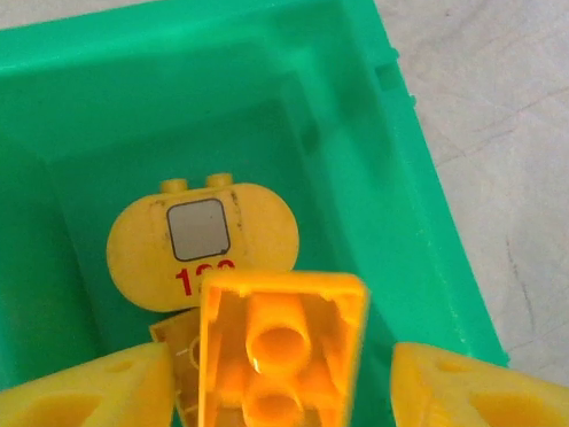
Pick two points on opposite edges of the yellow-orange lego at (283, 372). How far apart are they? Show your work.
Actual size ~ 3.3 cm
Opposite edges: (199, 370), (355, 374)
Size in pixels = sqrt((355 - 199)**2 + (374 - 370)**2) = 156 px
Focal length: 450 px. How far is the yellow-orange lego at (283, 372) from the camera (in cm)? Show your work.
Distance = focal length * actual size / size in pixels = 450 * 3.3 / 156 = 9.5 cm
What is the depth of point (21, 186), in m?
0.137
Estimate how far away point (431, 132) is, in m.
0.207
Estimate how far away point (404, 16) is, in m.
0.212
